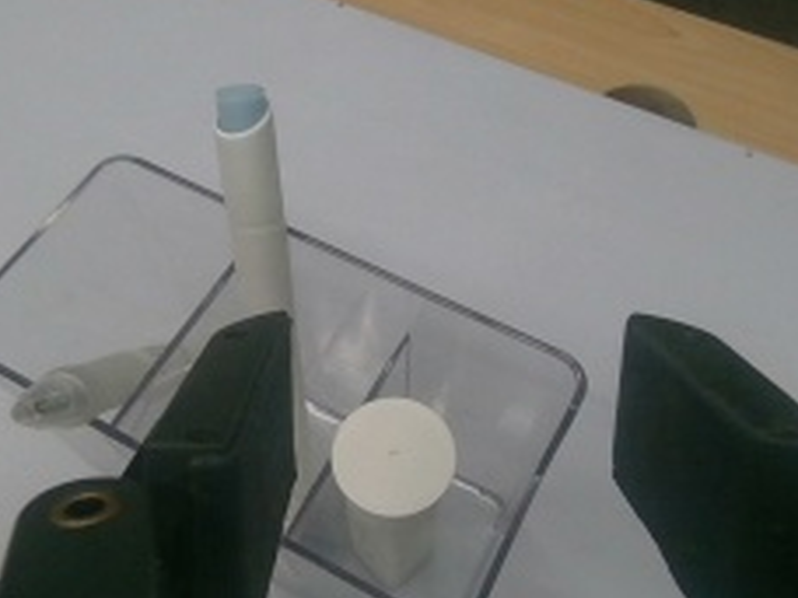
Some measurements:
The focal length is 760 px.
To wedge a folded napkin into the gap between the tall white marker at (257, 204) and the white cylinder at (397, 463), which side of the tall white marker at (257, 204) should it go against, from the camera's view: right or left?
right
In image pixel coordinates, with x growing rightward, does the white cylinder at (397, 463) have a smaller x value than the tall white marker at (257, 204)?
no
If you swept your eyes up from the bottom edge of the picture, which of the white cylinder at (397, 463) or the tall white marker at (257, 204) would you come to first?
the white cylinder
